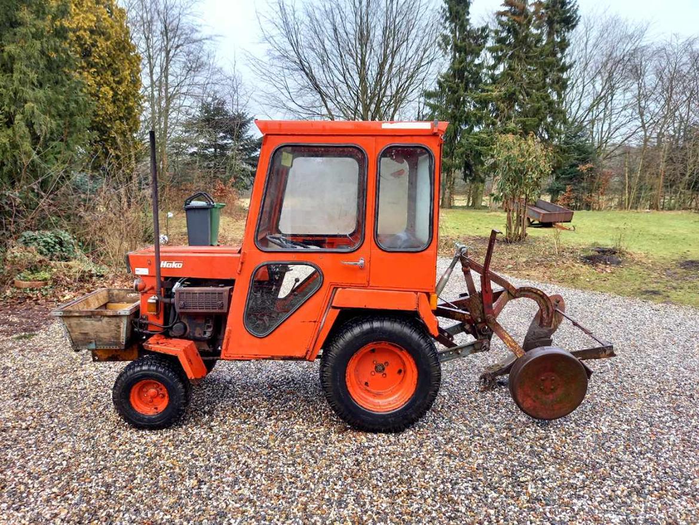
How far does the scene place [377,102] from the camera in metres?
16.4

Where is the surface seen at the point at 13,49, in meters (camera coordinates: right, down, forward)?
(-5.06, -3.20, 6.05)

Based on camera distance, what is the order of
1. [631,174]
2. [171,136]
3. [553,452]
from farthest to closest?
[631,174]
[171,136]
[553,452]

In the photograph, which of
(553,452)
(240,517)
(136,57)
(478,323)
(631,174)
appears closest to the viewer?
(240,517)

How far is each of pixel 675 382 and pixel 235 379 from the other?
397cm

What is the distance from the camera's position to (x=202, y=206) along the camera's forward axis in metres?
5.26

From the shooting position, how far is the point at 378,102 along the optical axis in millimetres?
16359

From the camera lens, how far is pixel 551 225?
1120 centimetres

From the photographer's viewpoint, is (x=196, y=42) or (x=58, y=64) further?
(x=196, y=42)

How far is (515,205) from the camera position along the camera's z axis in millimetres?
10672

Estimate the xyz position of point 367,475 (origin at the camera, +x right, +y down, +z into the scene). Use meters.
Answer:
(0.10, 1.24, 2.35)

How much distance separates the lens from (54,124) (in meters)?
6.50

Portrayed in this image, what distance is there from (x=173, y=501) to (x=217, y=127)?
57.1 feet

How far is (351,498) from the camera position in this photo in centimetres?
216

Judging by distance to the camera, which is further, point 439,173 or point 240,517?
point 439,173

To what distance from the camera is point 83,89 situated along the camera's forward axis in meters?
7.42

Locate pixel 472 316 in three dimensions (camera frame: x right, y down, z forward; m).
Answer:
(0.93, 0.41, 3.04)

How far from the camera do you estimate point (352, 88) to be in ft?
53.0

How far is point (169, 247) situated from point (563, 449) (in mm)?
3183

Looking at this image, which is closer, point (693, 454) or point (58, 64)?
point (693, 454)

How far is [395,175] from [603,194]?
24.2m

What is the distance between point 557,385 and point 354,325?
1.40 meters

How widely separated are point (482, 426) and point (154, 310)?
8.07 feet
